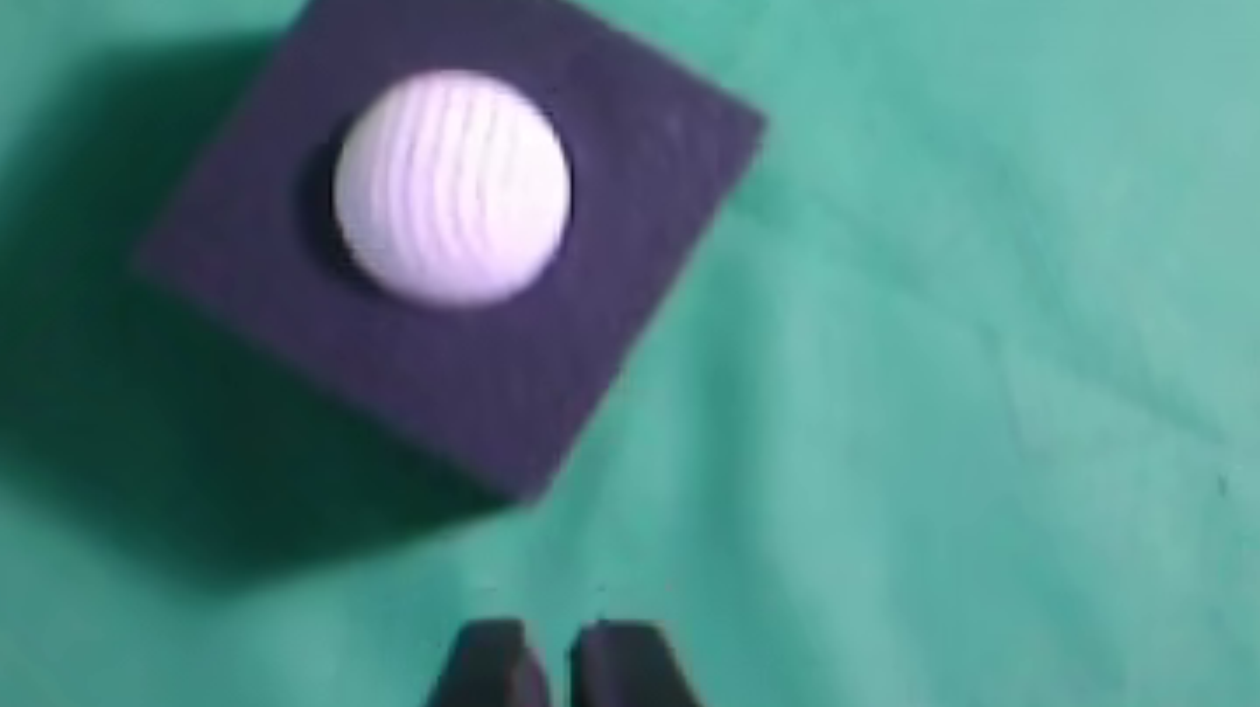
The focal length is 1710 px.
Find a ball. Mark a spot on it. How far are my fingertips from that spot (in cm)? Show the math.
Where the fingertips would meet: pixel (544, 608), depth ≈ 12.1 cm
Ball: pixel (449, 190), depth ≈ 28.6 cm
Forward = object depth − fingertip depth = 28.6 − 12.1 = 16.5 cm
Right of the fingertips ≈ -1.7 cm
Down from the fingertips ≈ -3.5 cm
Distance = √(forward² + right² + down²) = √(16.5² + (-1.7)² + (-3.5)²) = 17.0 cm
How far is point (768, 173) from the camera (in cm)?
38.1
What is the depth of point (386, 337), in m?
0.297
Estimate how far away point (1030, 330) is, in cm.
37.4
